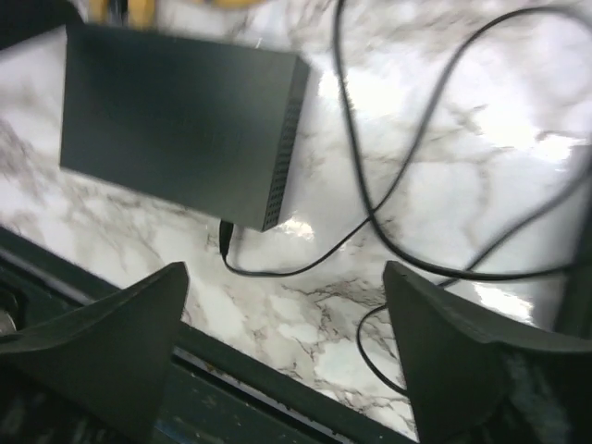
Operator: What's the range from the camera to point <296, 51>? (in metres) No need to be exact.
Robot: 0.21 m
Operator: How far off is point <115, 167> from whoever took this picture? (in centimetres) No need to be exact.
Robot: 24 cm
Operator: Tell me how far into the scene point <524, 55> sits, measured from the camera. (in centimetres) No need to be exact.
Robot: 18 cm
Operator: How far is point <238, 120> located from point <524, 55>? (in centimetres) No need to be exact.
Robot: 15 cm
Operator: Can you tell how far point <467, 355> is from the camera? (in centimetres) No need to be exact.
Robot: 8 cm
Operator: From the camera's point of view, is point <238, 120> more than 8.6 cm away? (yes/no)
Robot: yes
